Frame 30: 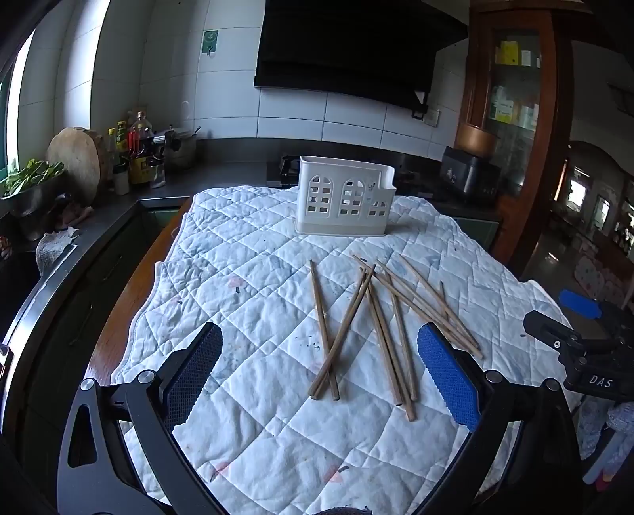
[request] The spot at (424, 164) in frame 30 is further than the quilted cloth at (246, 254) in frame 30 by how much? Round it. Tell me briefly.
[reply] Around 90 centimetres deeper.
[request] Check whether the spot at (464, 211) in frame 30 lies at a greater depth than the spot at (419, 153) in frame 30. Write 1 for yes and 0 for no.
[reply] 0
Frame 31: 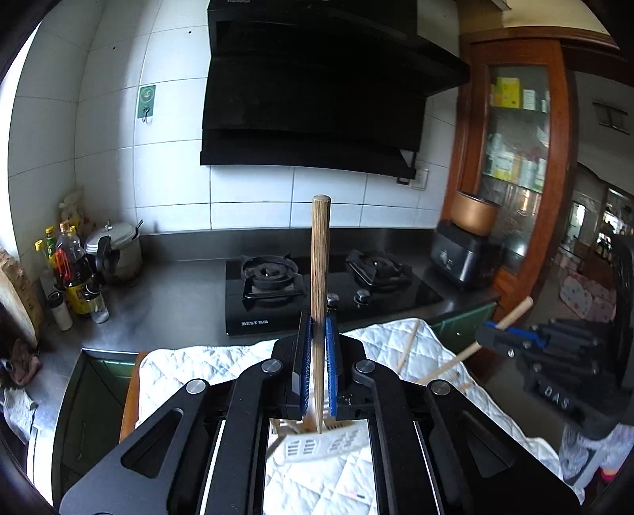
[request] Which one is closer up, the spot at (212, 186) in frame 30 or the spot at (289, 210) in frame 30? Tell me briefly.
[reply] Going with the spot at (289, 210) in frame 30.
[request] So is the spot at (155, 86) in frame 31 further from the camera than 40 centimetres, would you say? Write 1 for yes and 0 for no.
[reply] 1
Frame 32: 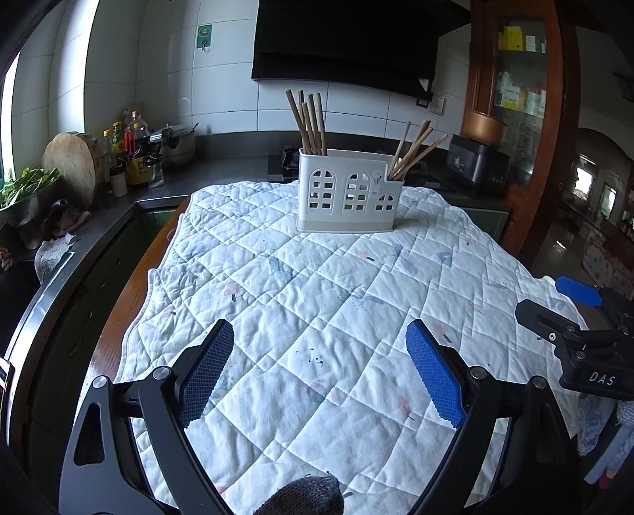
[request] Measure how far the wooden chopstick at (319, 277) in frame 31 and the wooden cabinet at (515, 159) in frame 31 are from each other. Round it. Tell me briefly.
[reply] Somewhere around 126 centimetres.
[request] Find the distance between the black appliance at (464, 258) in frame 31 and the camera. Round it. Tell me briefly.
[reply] It's roughly 86 centimetres from the lens.
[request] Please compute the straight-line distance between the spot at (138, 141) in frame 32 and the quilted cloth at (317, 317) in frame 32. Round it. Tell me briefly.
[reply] Estimated: 88 centimetres.
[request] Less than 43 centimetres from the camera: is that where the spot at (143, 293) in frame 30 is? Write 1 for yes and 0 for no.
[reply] 1
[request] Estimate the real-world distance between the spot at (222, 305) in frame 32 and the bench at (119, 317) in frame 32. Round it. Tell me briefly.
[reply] Looks like 16 centimetres.
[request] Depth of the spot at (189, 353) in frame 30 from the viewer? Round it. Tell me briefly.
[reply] 8 centimetres or so.
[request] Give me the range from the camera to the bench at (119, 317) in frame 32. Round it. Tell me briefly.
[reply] It's roughly 25 centimetres from the lens.
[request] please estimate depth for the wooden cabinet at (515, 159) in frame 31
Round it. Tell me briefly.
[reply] 82 centimetres or so.
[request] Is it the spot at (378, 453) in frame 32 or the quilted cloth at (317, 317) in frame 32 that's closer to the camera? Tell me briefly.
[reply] The spot at (378, 453) in frame 32 is the nearer one.
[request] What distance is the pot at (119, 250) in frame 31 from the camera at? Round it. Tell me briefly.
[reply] Looks like 61 centimetres.
